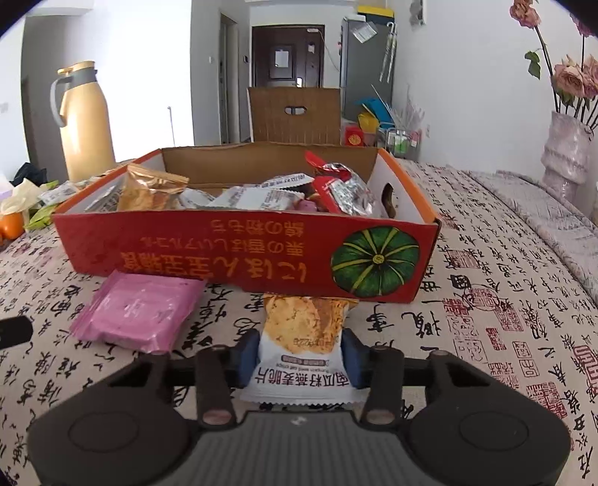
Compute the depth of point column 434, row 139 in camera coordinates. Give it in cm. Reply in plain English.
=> In this image, the depth of point column 434, row 139 is roughly 145.9 cm.
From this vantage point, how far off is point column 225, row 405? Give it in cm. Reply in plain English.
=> The range from the camera to point column 225, row 405 is 6.1 cm.
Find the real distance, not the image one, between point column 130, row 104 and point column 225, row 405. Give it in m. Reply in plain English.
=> Point column 225, row 405 lies at a distance from point column 130, row 104 of about 3.209 m.
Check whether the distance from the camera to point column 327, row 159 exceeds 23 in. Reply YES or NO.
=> NO
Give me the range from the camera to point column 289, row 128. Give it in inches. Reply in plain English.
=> Relative to the camera, point column 289, row 128 sits at a depth of 40.6 in.
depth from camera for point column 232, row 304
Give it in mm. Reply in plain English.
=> The camera sees point column 232, row 304 at a depth of 197 mm.
